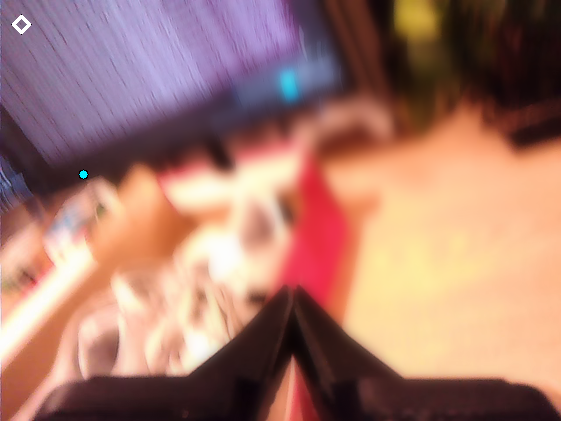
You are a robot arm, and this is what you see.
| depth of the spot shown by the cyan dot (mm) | 601 |
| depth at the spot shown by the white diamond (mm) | 480 |
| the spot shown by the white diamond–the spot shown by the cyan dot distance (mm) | 210 |
